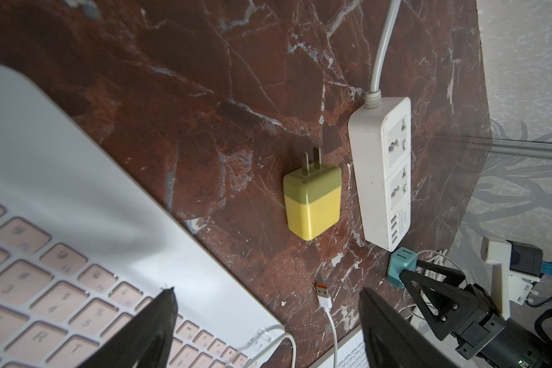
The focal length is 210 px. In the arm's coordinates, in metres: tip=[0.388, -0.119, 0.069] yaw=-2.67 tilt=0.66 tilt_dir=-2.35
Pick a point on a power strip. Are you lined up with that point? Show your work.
Power strip: at (378, 126)
Where the gripper would land if lowered vertically: (217, 242)
Error right in the picture ≈ 0.128 m
Error up in the picture ≈ 0.067 m
Picture right, in the arm's axes = (cos(yaw), sin(yaw)) = (cos(-2.67), sin(-2.67)) = (-0.891, -0.454)
Picture up, in the arm's axes = (-sin(yaw), cos(yaw)) = (0.454, -0.891)
Move = error right × picture right + error up × picture up = 0.128 × (-0.891, -0.454) + 0.067 × (0.454, -0.891) = (-0.084, -0.118) m
Target = tip + move = (0.388, -0.119) + (-0.084, -0.118) = (0.304, -0.237) m
Distance to move = √((-0.084)² + (-0.118)²) = 0.145 m
Lined up (within 0.02 m)? 0.145 ≥ 0.02, so no
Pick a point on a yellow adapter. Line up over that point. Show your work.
Yellow adapter: at (310, 185)
Where the gripper would land if lowered vertically: (217, 242)
Error right in the picture ≈ 0.058 m
Error up in the picture ≈ 0.034 m
Picture right, in the arm's axes = (cos(yaw), sin(yaw)) = (cos(-2.67), sin(-2.67)) = (-0.891, -0.454)
Picture up, in the arm's axes = (-sin(yaw), cos(yaw)) = (0.454, -0.891)
Move = error right × picture right + error up × picture up = 0.058 × (-0.891, -0.454) + 0.034 × (0.454, -0.891) = (-0.036, -0.057) m
Target = tip + move = (0.388, -0.119) + (-0.036, -0.057) = (0.352, -0.176) m
Distance to move = √((-0.036)² + (-0.057)²) = 0.067 m
Lined up to begin with (within 0.02 m)? 0.067 ≥ 0.02, so no
